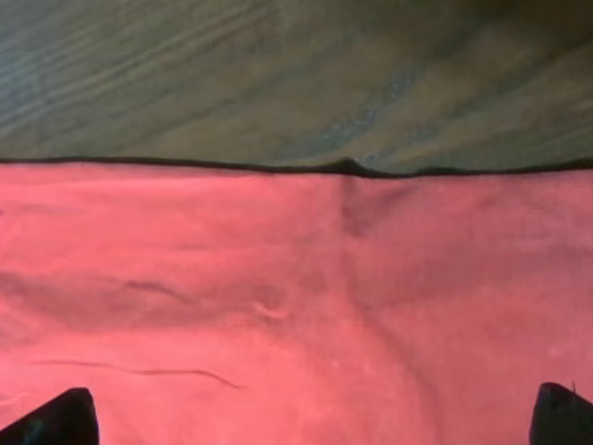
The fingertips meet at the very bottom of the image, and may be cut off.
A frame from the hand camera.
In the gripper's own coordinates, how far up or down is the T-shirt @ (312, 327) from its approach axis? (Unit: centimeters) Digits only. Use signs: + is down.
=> 6.5
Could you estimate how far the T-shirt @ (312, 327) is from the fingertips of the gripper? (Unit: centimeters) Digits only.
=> 14.4
